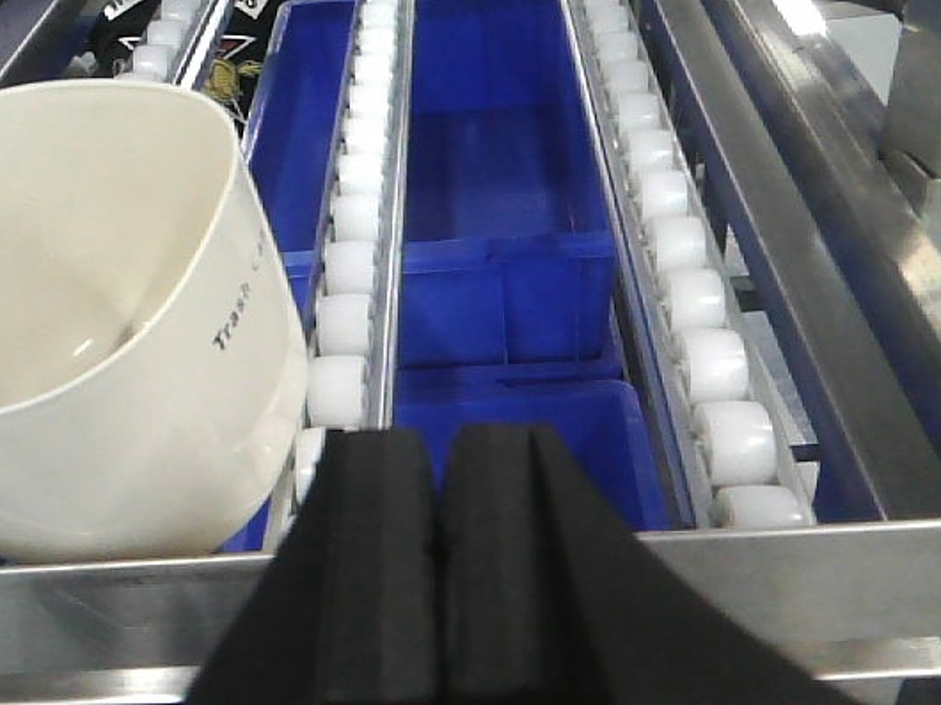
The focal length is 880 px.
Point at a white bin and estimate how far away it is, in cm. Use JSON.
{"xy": [80, 315], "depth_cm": 35.3}
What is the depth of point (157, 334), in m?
0.234
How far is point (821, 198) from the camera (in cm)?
39.9
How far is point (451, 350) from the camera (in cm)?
78.6
